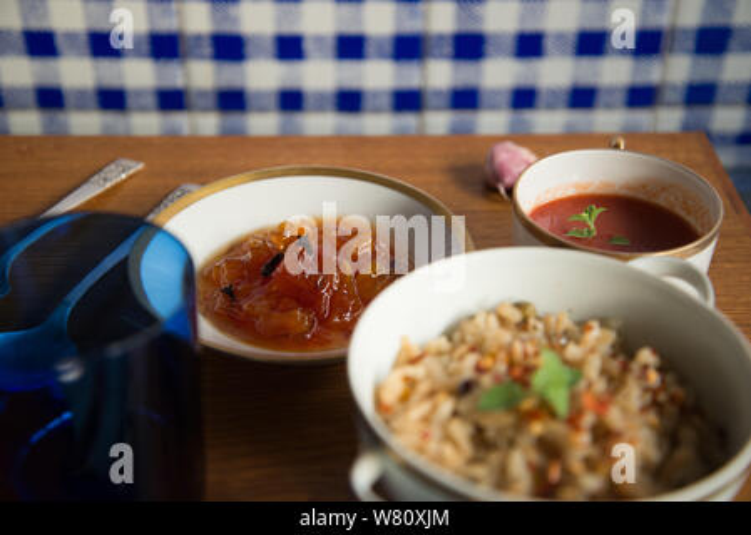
The actual length of the red tomato soup at x=614, y=223 is close to 7.5 cm.
Judging by eye, the red tomato soup at x=614, y=223 is 54.5 cm from the camera.
In this photo, of the small white bowl of tomato soup at x=618, y=206 and the green herb garnish at x=554, y=382, the more distant one is the small white bowl of tomato soup.
